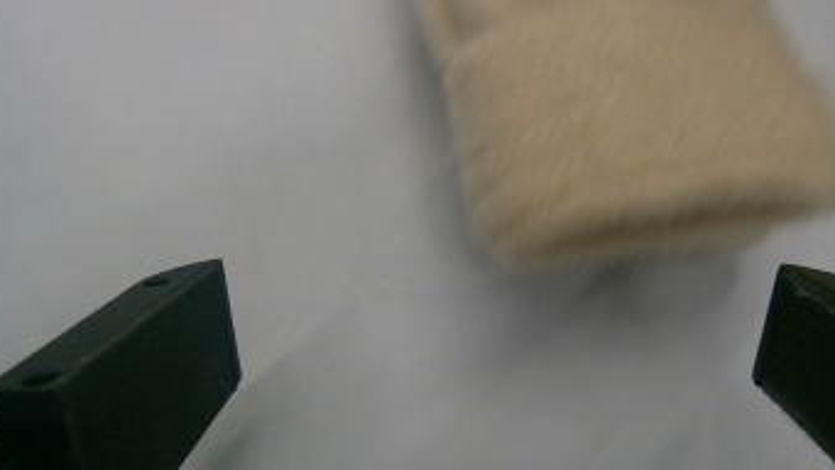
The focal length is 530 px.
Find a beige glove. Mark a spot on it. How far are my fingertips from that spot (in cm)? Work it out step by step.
Where the fingertips would meet: at (510, 303), depth: about 11.2 cm
Beige glove: at (647, 135), depth: about 10.4 cm
Ahead = object depth - fingertip depth = 10.4 - 11.2 = -0.8 cm
Right of the fingertips: about 2.6 cm
Down from the fingertips: about -3.3 cm
Distance = sqrt(ahead^2 + right^2 + down^2) = sqrt((-0.8)^2 + 2.6^2 + (-3.3)^2) = 4.3 cm
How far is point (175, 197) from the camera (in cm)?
13.0
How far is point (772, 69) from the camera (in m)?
0.114
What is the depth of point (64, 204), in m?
0.126
